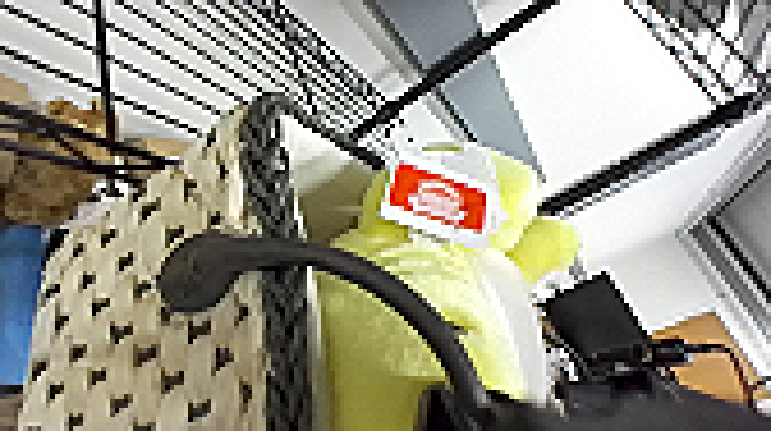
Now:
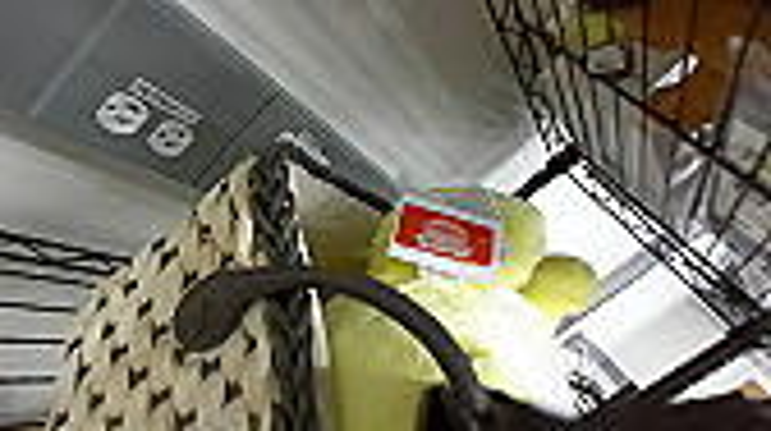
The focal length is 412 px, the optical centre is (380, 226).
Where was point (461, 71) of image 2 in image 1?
out of view
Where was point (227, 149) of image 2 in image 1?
out of view
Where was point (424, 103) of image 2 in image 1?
out of view
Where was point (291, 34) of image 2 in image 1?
out of view
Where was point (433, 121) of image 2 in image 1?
out of view
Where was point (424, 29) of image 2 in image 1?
out of view
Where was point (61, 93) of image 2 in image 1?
out of view
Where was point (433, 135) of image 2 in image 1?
out of view
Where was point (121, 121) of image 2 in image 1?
out of view
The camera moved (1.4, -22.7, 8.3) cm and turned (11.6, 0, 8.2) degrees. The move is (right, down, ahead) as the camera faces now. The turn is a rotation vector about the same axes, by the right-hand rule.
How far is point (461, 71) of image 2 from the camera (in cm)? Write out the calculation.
Match in image 1: out of view, so can't triangulate
Depth by eye ≈ 50.9 cm
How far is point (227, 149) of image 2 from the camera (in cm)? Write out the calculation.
Match in image 1: out of view, so can't triangulate
Depth by eye ≈ 37.5 cm
